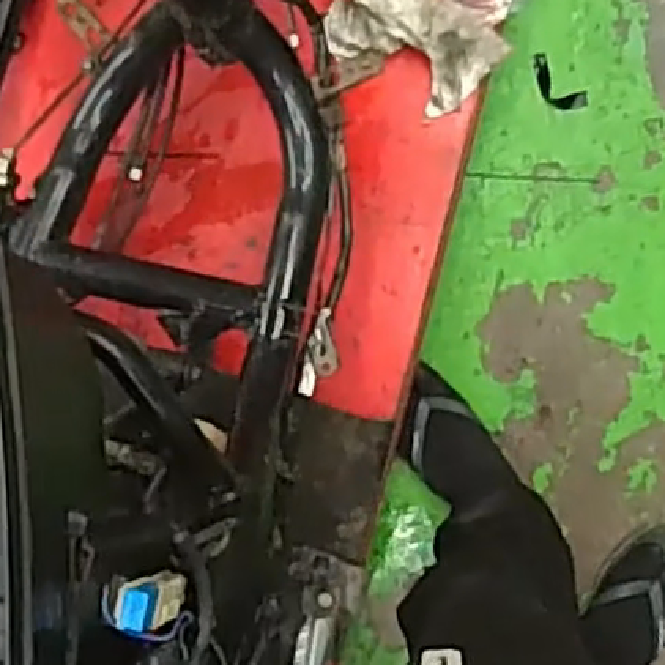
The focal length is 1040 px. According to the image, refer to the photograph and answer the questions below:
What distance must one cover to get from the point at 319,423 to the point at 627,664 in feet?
1.51

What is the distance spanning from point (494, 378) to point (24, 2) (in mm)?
722

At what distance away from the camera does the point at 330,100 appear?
0.97 metres

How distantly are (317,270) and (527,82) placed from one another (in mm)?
492

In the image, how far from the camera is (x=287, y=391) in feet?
2.96

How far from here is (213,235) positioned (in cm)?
121.6

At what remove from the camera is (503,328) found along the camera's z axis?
129.2cm

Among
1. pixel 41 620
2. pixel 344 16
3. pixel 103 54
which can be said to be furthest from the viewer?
pixel 344 16

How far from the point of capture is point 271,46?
93.6 centimetres

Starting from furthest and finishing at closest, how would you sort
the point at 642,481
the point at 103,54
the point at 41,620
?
the point at 642,481 > the point at 103,54 > the point at 41,620

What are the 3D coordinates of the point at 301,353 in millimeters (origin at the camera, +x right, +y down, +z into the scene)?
(-27, 18, 915)

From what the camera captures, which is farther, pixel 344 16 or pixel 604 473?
pixel 604 473

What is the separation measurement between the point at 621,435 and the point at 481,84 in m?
0.46

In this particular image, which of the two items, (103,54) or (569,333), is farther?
(569,333)

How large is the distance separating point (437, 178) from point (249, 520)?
20.99 inches

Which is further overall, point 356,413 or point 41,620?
point 356,413

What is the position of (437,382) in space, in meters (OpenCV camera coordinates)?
(0.129, 0.061, 1.286)

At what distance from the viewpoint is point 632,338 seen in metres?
1.26

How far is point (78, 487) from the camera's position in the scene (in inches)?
24.35

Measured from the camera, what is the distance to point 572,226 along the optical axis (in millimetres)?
1277

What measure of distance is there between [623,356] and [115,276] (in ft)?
2.10

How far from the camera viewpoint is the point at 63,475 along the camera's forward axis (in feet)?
1.98

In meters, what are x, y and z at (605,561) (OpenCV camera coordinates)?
(0.331, 0.277, 1.266)
